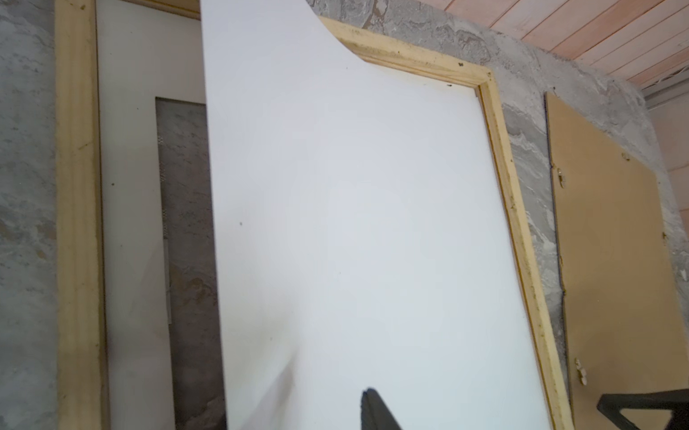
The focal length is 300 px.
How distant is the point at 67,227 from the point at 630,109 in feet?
2.531

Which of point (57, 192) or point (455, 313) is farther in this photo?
point (455, 313)

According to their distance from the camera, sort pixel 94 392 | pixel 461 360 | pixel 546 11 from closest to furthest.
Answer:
pixel 94 392, pixel 461 360, pixel 546 11

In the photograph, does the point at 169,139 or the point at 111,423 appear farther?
the point at 169,139

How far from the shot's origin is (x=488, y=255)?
26.1cm

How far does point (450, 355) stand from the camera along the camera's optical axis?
0.205 metres

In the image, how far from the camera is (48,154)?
12.7 cm

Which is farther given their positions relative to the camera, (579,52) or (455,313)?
(579,52)

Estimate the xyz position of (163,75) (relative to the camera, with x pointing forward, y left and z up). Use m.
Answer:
(0.165, 0.104, 0.075)

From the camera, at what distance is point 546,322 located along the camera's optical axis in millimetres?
277

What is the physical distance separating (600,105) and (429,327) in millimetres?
501

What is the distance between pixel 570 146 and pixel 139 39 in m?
0.471

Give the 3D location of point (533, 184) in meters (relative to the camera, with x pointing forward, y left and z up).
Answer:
(0.357, -0.199, 0.029)

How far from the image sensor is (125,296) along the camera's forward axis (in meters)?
0.131

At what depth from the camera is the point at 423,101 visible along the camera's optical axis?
259 millimetres

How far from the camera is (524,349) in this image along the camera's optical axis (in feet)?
0.856

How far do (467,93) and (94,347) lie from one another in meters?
0.329

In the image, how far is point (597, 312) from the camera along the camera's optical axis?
364 mm

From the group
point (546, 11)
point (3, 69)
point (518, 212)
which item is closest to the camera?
point (3, 69)

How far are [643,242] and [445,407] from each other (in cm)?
45.8

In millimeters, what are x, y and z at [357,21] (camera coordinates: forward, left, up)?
(266, -9, 151)

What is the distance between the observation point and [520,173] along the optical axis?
349mm

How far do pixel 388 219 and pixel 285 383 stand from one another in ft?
0.352
